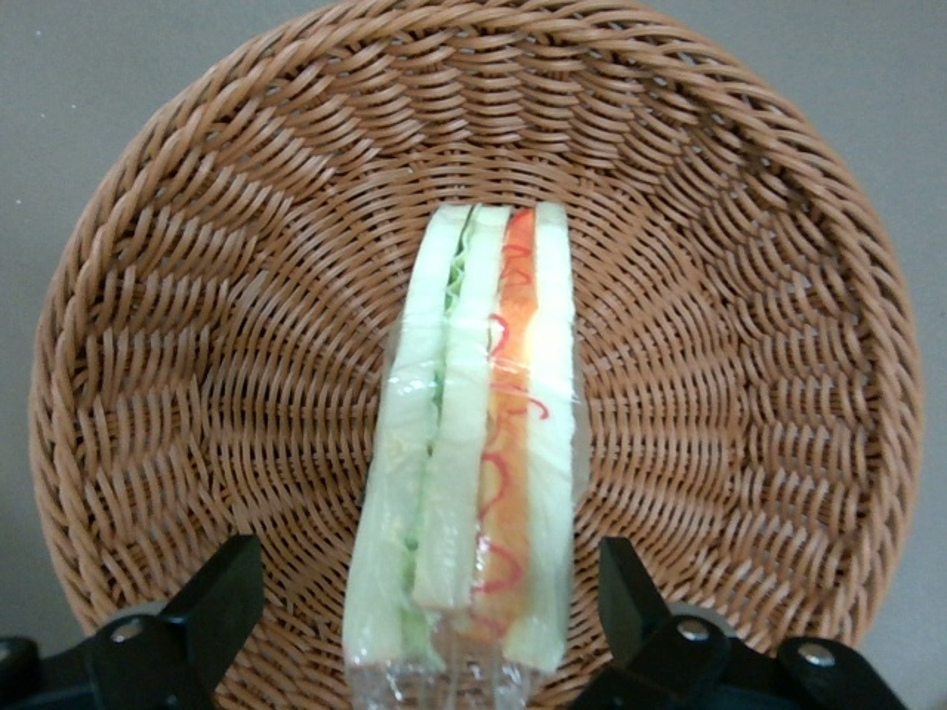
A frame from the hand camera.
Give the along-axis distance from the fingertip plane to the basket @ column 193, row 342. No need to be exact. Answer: 0.06 meters more.
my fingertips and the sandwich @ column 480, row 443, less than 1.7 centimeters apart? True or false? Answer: false
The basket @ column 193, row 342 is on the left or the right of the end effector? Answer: left
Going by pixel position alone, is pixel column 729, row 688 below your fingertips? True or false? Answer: True.
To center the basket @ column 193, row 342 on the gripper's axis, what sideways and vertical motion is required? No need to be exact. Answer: Move 0.10 meters left and 0.05 meters up.
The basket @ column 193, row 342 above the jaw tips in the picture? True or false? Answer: True.
